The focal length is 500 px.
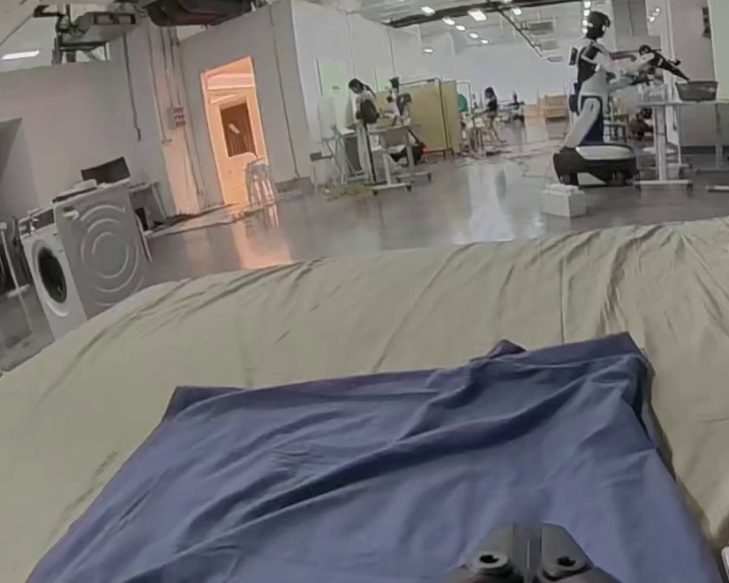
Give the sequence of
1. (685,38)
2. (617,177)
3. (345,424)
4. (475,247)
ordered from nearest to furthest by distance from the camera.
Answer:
(345,424)
(475,247)
(617,177)
(685,38)

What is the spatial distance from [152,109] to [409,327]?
26.325 feet

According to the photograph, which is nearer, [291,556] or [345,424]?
[291,556]

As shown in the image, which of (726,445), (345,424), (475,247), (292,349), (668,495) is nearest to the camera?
(668,495)

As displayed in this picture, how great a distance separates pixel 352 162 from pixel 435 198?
8.258ft

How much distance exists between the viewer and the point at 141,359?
0.966m

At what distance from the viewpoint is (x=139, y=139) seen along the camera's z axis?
7610mm

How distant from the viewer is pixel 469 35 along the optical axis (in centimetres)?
693.0

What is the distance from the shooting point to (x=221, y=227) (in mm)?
6241

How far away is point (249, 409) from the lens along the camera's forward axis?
64.9 centimetres

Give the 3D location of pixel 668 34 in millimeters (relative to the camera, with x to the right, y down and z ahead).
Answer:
(3211, -3045, 4464)

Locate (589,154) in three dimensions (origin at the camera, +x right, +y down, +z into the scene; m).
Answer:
(1.813, -1.178, 3.776)

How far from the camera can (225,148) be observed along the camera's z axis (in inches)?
310.90

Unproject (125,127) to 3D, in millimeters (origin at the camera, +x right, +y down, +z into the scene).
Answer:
(-4019, -2574, 7515)

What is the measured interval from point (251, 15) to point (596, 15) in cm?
537.7

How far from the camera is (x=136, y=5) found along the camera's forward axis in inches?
252.24

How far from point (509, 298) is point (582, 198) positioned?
8.857 ft

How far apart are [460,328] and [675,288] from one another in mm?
352

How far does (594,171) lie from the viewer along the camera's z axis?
377.5 cm

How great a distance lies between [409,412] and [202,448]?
0.867 ft

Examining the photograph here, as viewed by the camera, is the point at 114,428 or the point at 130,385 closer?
the point at 114,428

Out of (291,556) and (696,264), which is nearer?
(291,556)

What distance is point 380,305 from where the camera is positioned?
3.002 ft
